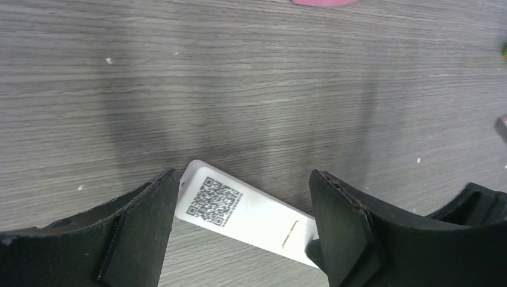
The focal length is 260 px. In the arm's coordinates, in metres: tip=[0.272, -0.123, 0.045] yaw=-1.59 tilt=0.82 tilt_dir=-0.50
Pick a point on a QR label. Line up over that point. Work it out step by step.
QR label: pixel (215, 201)
Where the gripper would land: (225, 162)
Gap right in the picture ≈ -0.016 m
Gap up in the picture ≈ -0.018 m
Picture right, in the arm's axes = (cos(yaw), sin(yaw)) = (cos(-1.59), sin(-1.59)) = (-0.019, -1.000)
Picture up, in the arm's axes = (-sin(yaw), cos(yaw)) = (1.000, -0.019)
Move = gap right × picture right + gap up × picture up = -0.016 × (-0.019, -1.000) + (-0.018) × (1.000, -0.019) = (-0.018, 0.016) m
Goal = tip + move = (0.272, -0.123) + (-0.018, 0.016) = (0.254, -0.107) m
Distance to move = √((-0.018)² + 0.016²) = 0.024 m
Lined up to begin with (within 0.02 m)? 0.024 ≥ 0.02, so no
